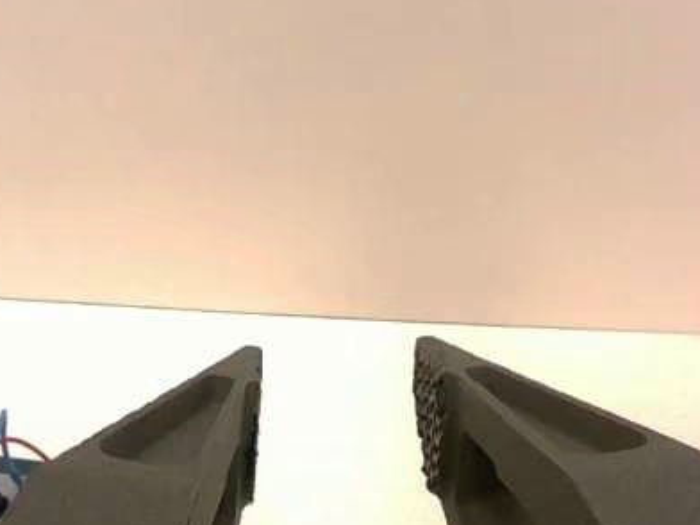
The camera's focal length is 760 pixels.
The range from the camera to point (36, 231) is 58 centimeters.
Along the camera's viewing axis, point (50, 104) is 52 centimeters out.
distance from point (50, 104) to point (36, 231) is roughly 12 centimeters
The depth at point (304, 275) is 59 centimeters.
